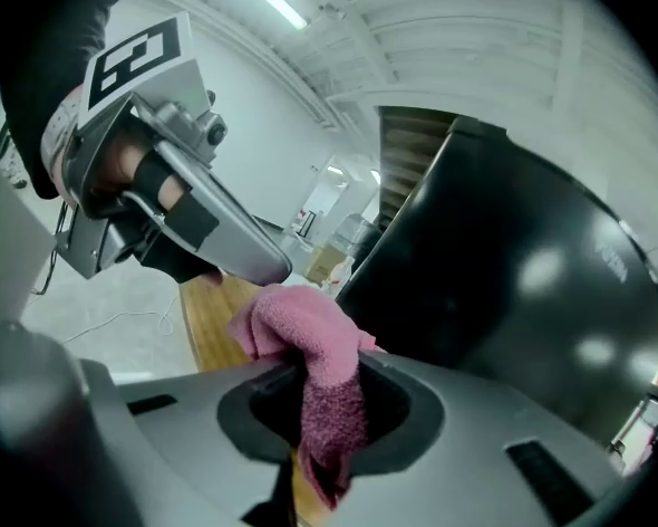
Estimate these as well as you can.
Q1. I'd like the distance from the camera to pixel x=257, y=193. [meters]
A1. Roughly 2.949 meters

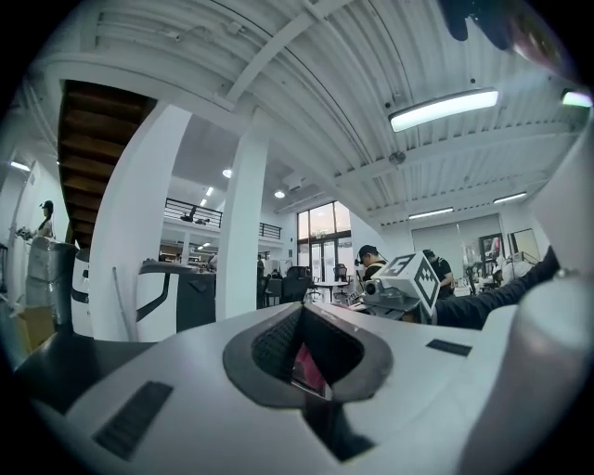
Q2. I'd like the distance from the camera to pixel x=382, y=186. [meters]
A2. Roughly 2.594 meters

